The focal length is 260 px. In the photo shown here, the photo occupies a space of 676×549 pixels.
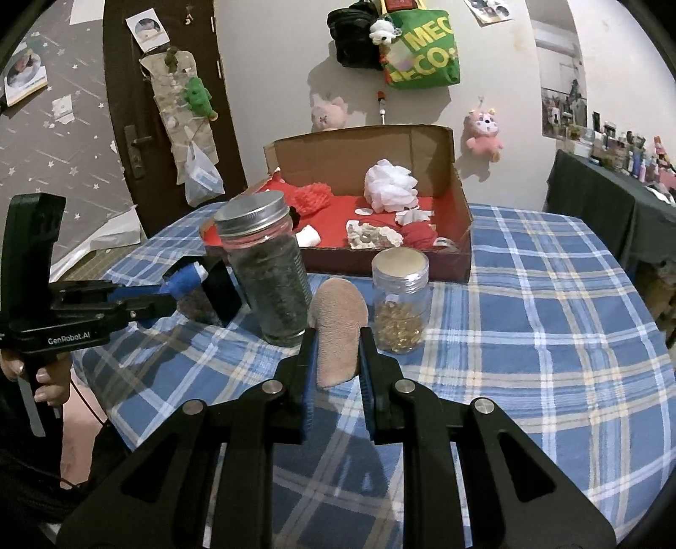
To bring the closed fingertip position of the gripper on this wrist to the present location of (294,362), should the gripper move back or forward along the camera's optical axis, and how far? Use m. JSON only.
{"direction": "back", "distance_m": 0.034}

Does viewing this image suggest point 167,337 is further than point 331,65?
No

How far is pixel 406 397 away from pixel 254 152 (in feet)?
5.570

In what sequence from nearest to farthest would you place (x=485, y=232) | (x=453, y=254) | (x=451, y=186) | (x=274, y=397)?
1. (x=274, y=397)
2. (x=453, y=254)
3. (x=485, y=232)
4. (x=451, y=186)

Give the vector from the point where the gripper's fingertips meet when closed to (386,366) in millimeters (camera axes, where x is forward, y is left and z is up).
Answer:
(-37, -18, 0)

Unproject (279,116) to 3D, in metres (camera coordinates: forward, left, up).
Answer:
(1.287, 0.324, 0.878)

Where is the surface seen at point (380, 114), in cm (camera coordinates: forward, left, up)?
(106.0, -21.1, 73.1)

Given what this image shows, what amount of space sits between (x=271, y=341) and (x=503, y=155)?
4.350ft

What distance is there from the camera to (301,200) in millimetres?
440

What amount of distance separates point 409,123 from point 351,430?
1.296 meters

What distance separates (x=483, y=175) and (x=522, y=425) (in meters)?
1.293

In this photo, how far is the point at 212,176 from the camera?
113.2cm

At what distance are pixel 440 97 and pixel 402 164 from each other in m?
0.882

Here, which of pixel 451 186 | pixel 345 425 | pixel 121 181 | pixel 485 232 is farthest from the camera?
pixel 121 181

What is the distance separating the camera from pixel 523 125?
86.0cm

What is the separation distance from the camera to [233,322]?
262 mm

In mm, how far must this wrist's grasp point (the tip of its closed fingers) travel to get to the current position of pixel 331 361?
24

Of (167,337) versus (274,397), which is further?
(167,337)

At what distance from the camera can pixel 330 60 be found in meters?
1.009

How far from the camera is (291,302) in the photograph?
206 millimetres

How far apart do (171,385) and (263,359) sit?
100mm

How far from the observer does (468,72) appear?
828 millimetres

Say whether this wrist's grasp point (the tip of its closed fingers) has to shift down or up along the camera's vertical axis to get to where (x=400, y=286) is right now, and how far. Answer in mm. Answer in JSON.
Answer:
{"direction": "up", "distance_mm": 25}

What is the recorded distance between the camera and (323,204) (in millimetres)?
465

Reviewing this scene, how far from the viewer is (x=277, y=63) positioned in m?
1.085

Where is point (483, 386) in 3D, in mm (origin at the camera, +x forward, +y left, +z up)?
(157, -110, -87)

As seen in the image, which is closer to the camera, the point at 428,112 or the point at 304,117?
the point at 428,112
